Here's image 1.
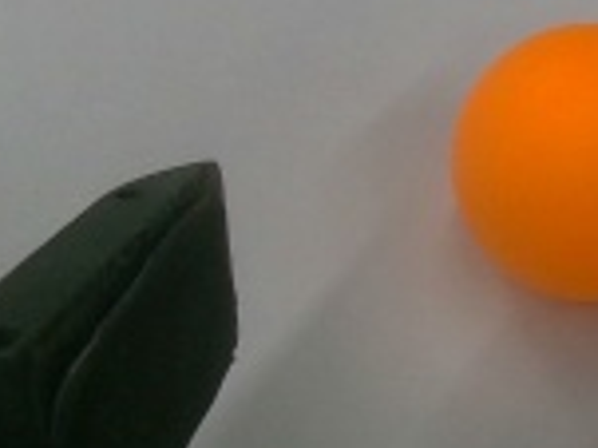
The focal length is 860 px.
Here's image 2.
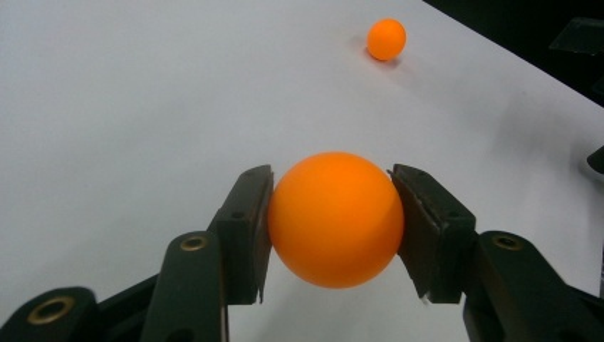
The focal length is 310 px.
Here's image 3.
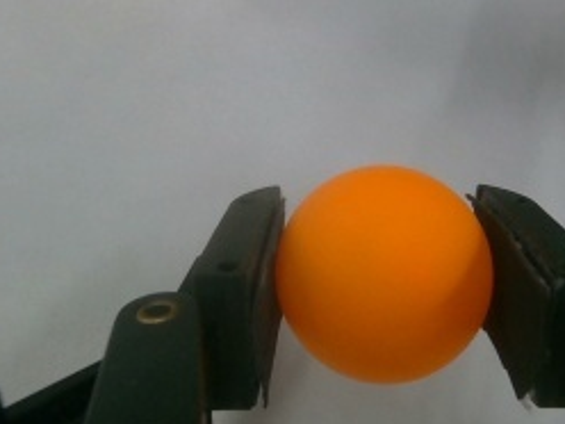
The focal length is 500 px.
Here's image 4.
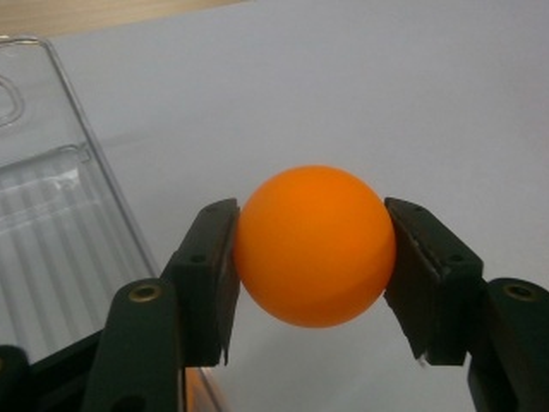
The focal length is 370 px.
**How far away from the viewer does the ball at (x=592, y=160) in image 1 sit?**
~10.4 cm

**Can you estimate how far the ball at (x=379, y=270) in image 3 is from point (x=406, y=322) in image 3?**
~0.8 cm

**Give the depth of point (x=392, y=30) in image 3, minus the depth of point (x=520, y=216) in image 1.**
10.4 cm

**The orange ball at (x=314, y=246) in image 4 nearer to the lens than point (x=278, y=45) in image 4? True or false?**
true

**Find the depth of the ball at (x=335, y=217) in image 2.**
~6.7 cm

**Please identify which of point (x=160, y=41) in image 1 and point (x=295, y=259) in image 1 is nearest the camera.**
point (x=295, y=259) in image 1

